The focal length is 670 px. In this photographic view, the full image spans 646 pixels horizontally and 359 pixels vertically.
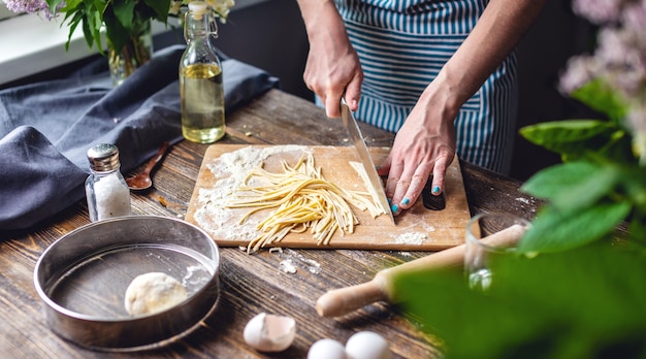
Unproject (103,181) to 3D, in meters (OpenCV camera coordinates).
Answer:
(-0.42, 0.00, 1.29)

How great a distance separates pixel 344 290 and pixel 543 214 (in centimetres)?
47

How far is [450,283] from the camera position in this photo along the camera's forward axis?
1.78ft

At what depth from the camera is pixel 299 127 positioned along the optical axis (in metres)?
1.77

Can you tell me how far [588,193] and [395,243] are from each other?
740 millimetres

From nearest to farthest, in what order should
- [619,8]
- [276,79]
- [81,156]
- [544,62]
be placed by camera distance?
1. [619,8]
2. [81,156]
3. [276,79]
4. [544,62]

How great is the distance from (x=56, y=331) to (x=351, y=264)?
515mm

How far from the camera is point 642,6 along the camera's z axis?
53cm

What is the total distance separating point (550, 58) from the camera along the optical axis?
3.51 meters

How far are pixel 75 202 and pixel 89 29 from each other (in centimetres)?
52

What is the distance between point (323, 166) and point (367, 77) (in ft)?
1.71

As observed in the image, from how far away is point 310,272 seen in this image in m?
1.21

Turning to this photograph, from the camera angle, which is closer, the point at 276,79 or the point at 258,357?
the point at 258,357

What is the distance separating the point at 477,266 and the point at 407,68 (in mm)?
995

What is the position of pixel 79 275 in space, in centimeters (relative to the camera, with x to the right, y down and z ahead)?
(-43, 17, 118)

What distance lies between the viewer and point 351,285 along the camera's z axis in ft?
3.85

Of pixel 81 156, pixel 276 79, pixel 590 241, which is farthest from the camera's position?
pixel 276 79

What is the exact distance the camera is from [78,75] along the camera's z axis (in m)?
2.05

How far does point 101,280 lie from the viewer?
1168mm

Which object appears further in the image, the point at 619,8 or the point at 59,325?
the point at 59,325

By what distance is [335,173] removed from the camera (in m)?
1.54

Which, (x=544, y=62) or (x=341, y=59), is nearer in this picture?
(x=341, y=59)

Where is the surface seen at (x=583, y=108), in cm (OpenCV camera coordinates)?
(134, -36, 343)
